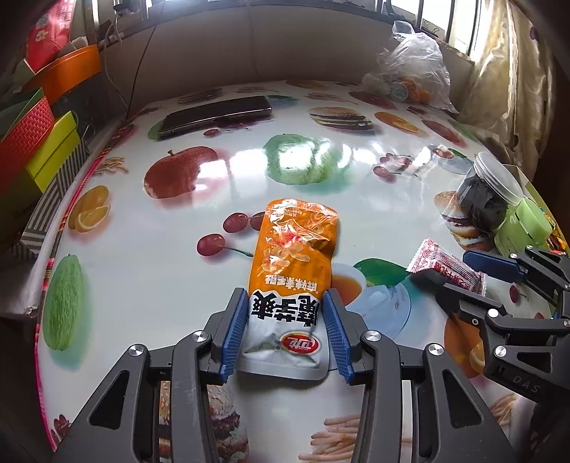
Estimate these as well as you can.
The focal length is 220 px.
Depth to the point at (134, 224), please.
15.8 centimeters

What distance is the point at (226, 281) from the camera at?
13.4 centimeters

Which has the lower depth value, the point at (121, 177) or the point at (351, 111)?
the point at (121, 177)

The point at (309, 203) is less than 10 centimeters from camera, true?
no

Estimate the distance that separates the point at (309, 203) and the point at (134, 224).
14.9 centimeters

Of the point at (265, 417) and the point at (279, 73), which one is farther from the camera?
the point at (279, 73)

